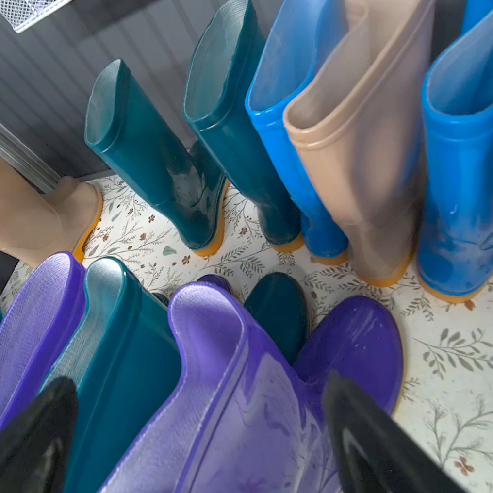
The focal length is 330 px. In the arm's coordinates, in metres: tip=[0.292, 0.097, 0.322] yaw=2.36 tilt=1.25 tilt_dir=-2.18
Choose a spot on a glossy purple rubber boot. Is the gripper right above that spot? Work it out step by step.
Glossy purple rubber boot: pixel (234, 442)
Going straight down, the gripper lands at: (362, 491)
Offset right in the picture ~ -0.021 m
Offset up in the picture ~ 0.001 m
Picture right, in the arm's axes = (cos(yaw), sin(yaw)) = (cos(2.36), sin(2.36)) = (-0.710, 0.704)
Picture up, in the arm's axes = (-sin(yaw), cos(yaw)) = (-0.704, -0.710)
Move = offset right * picture right + offset up * picture up = -0.021 * (-0.710, 0.704) + 0.001 * (-0.704, -0.710) = (0.014, -0.015) m
New position = tip + move = (0.292, 0.097) + (0.014, -0.015) = (0.306, 0.082) m
Distance to move = sqrt(0.014**2 + (-0.015)**2) = 0.021 m
Lined up (within 0.02 m)? 0.021 >= 0.02, so no
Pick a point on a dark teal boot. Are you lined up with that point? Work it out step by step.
Dark teal boot: pixel (179, 181)
Going straight down, the gripper lands at: (362, 491)
Offset right in the picture ~ -0.132 m
Offset up in the picture ~ 0.312 m
Picture right, in the arm's axes = (cos(yaw), sin(yaw)) = (cos(2.36), sin(2.36)) = (-0.710, 0.704)
Picture up, in the arm's axes = (-sin(yaw), cos(yaw)) = (-0.704, -0.710)
Move = offset right * picture right + offset up * picture up = -0.132 * (-0.710, 0.704) + 0.312 * (-0.704, -0.710) = (-0.126, -0.314) m
New position = tip + move = (0.292, 0.097) + (-0.126, -0.314) = (0.166, -0.217) m
Distance to move = sqrt((-0.126)**2 + (-0.314)**2) = 0.338 m
Lined up (within 0.02 m)? 0.338 >= 0.02, so no
